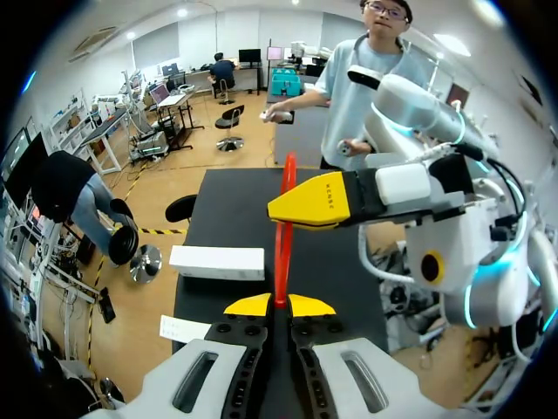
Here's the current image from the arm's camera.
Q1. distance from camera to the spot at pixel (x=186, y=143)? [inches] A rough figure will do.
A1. The spot at pixel (x=186, y=143) sits about 94in away.

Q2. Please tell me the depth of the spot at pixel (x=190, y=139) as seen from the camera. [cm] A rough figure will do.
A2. I'd estimate 245cm.

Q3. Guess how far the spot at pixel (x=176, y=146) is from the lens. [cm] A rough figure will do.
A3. About 223cm.

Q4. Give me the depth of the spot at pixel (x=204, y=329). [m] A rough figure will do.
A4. I'd say 0.36m.

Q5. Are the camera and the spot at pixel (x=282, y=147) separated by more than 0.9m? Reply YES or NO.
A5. YES

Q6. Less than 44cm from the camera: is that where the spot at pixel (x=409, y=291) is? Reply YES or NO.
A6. NO

